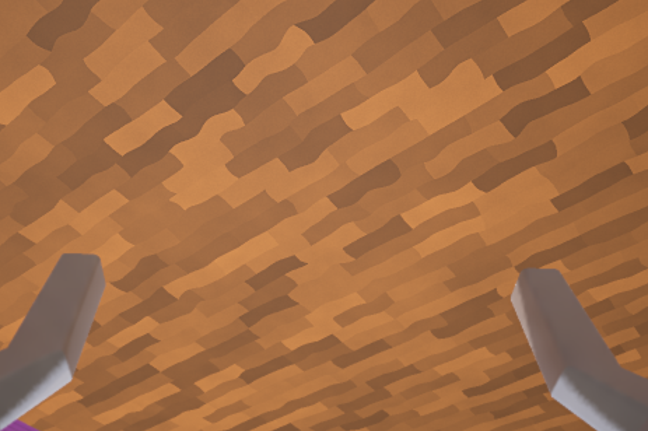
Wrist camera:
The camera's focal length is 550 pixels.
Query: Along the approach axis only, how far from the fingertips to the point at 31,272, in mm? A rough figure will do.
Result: 140 mm
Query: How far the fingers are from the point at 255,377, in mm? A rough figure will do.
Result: 292 mm
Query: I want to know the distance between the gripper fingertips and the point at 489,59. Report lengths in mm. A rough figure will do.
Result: 161 mm
